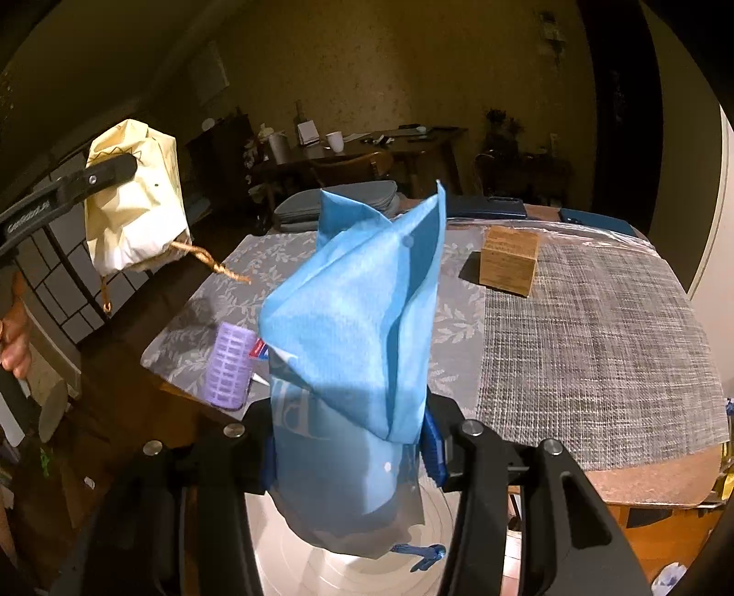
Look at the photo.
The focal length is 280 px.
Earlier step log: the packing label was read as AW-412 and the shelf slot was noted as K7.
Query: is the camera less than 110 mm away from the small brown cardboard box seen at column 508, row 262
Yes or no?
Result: no
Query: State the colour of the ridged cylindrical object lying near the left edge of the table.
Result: The ridged cylindrical object is light purple.
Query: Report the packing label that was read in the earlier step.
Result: The packing label was read as AW-412.
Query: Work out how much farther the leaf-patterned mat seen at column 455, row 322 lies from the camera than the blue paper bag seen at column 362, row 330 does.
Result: I'd say 175 mm.
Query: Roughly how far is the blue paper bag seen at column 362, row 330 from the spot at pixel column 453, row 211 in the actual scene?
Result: ~377 mm
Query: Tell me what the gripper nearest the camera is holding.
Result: It is holding a light blue bag with a folded top.
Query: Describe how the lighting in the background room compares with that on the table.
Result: The background room is dim, while the table is more brightly lit.
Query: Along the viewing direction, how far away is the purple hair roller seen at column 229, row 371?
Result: Maybe 217 mm.
